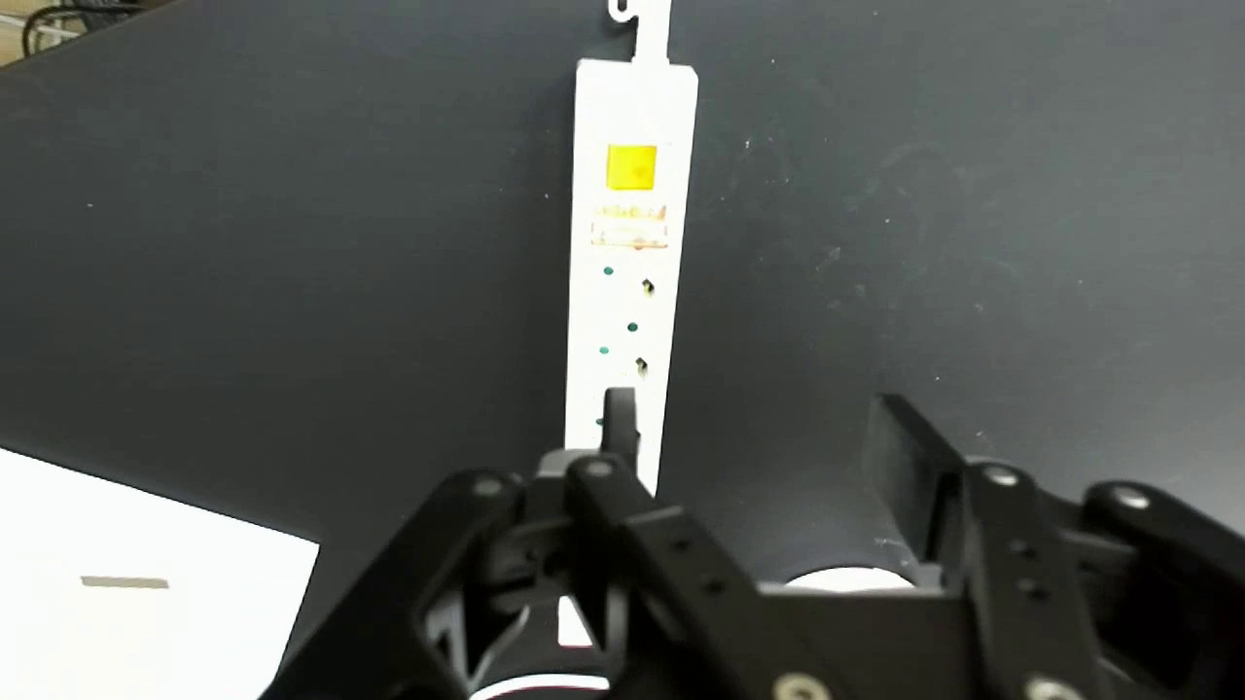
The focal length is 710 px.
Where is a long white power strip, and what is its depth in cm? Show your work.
Pixel: (637, 107)
Opposite edges: (571, 240), (681, 248)
Size in the image = √((681 - 571)² + (248 - 240)²) = 110 px
Actual size ≈ 5.2 cm
Distance from the camera = focal length × actual size / size in the image = 710 × 5.2 / 110 = 33.6 cm
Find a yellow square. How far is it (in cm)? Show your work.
Pixel: (630, 167)
Opposite edges: (607, 168), (655, 168)
Size in the image = 655 - 607 = 48 px
Actual size ≈ 2.2 cm
Distance from the camera = focal length × actual size / size in the image = 710 × 2.2 / 48 = 32.5 cm
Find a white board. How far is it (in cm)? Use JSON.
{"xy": [146, 594], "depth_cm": 44.2}
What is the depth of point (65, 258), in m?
0.35
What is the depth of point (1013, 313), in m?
0.38
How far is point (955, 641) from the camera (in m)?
0.09
